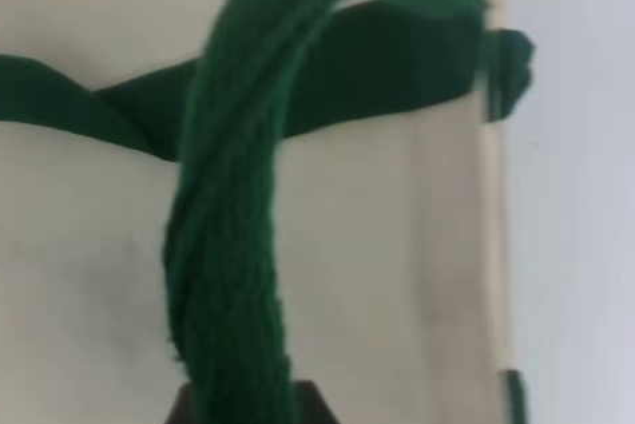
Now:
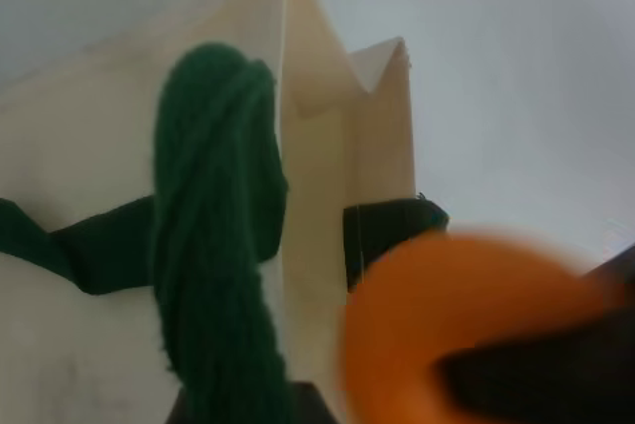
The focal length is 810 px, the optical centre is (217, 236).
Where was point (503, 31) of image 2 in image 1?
out of view
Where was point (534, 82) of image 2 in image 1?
out of view
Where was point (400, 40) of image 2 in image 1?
out of view
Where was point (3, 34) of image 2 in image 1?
out of view
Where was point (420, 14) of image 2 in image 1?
out of view
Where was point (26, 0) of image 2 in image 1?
out of view
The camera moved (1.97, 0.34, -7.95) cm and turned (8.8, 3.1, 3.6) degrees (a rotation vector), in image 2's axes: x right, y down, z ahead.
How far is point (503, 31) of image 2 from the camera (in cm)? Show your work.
Match in image 1: out of view, so can't triangulate
Depth by eye ≈ 49.8 cm
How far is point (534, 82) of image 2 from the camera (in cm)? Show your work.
Match in image 1: out of view, so can't triangulate
Depth by eye ≈ 49.2 cm
